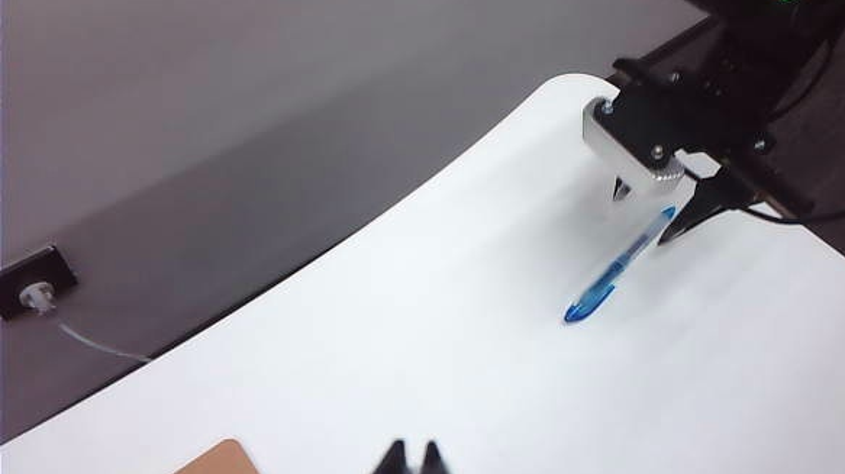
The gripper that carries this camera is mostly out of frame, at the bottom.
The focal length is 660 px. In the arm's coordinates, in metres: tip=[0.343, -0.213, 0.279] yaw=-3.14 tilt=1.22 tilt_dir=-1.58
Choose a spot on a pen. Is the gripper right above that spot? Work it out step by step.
Pen: pixel (616, 274)
Going straight down, the gripper lands: below the picture
Error right in the picture ≈ 0.133 m
Error up in the picture ≈ 0.261 m
Picture right, in the arm's axes = (cos(yaw), sin(yaw)) = (cos(-3.14), sin(-3.14)) = (-1.000, -0.002)
Picture up, in the arm's axes = (-sin(yaw), cos(yaw)) = (0.002, -1.000)
Move = error right × picture right + error up × picture up = 0.133 × (-1.000, -0.002) + 0.261 × (0.002, -1.000) = (-0.132, -0.261) m
New position = tip + move = (0.343, -0.213) + (-0.132, -0.261) = (0.211, -0.474) m
Length of the move = √((-0.132)² + (-0.261)²) = 0.292 m
Lined up (within 0.02 m)? 0.292 ≥ 0.02, so no
